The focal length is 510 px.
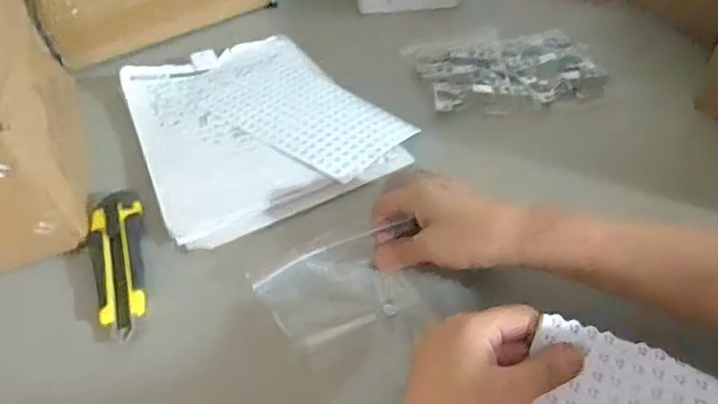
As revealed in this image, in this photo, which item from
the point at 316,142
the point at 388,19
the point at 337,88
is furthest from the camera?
the point at 388,19

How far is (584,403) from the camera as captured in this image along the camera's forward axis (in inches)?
12.25

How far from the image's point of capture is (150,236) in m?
0.474

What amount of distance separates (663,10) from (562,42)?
0.789 ft

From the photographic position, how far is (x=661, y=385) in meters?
0.303

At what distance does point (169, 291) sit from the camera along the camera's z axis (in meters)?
0.427

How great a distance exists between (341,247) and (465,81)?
0.922 feet

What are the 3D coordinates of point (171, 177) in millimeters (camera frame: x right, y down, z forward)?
(-178, -25, 515)

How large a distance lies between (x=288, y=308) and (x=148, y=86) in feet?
1.224

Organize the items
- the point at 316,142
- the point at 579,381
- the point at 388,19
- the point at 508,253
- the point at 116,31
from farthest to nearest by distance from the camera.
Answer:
the point at 388,19 → the point at 116,31 → the point at 316,142 → the point at 508,253 → the point at 579,381

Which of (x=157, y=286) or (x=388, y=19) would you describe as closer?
(x=157, y=286)

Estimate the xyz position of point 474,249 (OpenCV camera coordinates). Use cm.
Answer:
(8.4, 3.4, 36.5)

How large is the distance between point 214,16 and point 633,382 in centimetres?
74.4

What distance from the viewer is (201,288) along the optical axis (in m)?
0.426

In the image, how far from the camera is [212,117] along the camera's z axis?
1.931 feet

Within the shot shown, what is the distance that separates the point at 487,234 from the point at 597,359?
10.7cm

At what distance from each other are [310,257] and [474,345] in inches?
6.92

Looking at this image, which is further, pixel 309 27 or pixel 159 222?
pixel 309 27

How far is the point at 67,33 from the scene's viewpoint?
2.193 feet

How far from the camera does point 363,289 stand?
415 millimetres

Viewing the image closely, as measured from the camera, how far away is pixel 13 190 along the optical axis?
0.424 m

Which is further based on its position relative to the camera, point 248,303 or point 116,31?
point 116,31

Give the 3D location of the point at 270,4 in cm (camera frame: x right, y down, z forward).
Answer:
(-14.1, -31.8, 82.9)
